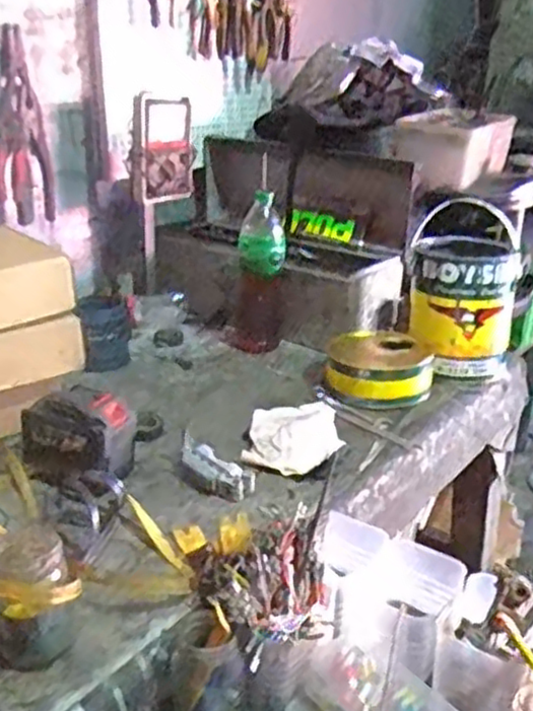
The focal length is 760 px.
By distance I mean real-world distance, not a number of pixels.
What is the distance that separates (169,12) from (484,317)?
79.1cm

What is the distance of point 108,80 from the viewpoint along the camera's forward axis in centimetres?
134.3

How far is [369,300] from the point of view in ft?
4.306

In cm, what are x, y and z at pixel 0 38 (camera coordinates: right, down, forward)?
(-39.0, -46.7, 112.7)

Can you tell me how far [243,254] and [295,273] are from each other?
0.096 meters

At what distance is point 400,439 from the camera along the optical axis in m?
1.028

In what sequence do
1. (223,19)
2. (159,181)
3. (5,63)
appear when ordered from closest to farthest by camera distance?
(5,63)
(159,181)
(223,19)

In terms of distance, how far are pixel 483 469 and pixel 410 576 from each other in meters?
0.561

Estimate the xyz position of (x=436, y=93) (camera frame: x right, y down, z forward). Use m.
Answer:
(0.372, -0.575, 1.639)

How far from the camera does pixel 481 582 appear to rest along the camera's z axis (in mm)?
723

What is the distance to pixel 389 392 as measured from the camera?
1123 mm

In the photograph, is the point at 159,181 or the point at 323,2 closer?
the point at 159,181

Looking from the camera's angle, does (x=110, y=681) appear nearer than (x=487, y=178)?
Yes

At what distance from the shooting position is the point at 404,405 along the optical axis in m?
1.120

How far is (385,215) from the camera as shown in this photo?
146.8 cm

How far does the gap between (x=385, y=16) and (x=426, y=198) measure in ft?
2.895

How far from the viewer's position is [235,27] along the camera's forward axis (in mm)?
1492

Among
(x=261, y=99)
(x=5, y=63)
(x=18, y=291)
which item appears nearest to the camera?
(x=18, y=291)

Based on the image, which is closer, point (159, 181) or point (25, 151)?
point (25, 151)

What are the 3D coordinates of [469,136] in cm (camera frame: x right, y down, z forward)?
(35.8, -38.7, 131.5)

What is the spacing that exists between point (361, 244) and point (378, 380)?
1.467ft

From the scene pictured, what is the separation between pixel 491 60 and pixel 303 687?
230.6 centimetres

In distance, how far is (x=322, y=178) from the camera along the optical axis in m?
1.448
